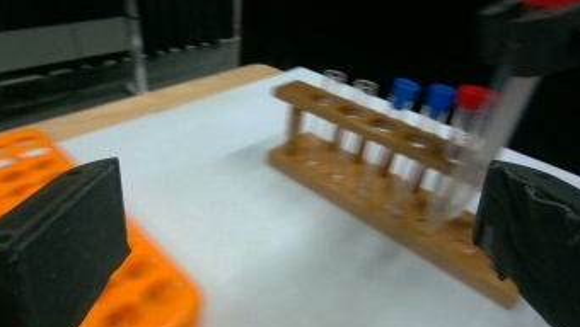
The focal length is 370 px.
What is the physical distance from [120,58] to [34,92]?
52.6 cm

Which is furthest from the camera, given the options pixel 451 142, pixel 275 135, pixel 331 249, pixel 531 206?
pixel 275 135

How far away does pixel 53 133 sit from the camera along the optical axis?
0.425 meters

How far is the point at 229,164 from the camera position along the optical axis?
0.380m

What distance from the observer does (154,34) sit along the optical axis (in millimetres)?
2169

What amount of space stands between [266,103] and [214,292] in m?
0.307

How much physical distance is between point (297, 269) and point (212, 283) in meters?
0.063

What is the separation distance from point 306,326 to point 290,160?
16.7 cm

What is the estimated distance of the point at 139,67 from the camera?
171.5 cm

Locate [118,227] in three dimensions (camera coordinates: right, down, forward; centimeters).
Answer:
(-3.9, 1.5, 8.2)

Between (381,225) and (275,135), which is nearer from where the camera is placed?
(381,225)

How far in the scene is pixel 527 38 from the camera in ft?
0.482

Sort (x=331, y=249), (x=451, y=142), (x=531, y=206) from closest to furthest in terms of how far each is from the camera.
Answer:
(x=531, y=206), (x=451, y=142), (x=331, y=249)

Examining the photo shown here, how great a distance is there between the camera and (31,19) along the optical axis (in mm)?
1601

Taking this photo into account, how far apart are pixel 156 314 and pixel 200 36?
247.4cm

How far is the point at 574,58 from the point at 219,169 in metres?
0.290

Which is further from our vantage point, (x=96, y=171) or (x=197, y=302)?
(x=197, y=302)

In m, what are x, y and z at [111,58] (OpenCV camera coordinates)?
(-1.032, -0.607, 2.065)

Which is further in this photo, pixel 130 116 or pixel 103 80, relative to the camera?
pixel 103 80

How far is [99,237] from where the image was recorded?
75mm

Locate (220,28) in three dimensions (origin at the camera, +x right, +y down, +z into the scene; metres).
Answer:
(-0.477, -0.931, 2.505)

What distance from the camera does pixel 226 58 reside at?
236.2 centimetres

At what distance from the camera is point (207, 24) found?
94.73 inches
